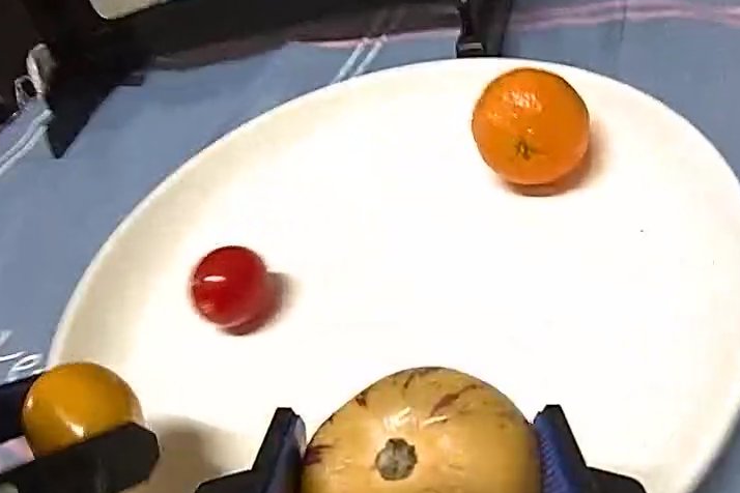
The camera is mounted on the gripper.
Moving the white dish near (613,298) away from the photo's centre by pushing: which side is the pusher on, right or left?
left

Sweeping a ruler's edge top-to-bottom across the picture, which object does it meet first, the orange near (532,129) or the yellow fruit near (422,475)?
the orange

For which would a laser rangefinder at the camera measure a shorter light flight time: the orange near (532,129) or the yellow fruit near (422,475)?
the yellow fruit

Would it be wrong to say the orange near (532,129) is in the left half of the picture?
yes

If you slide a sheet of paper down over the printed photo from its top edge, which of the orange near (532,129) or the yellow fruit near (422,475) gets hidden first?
the orange

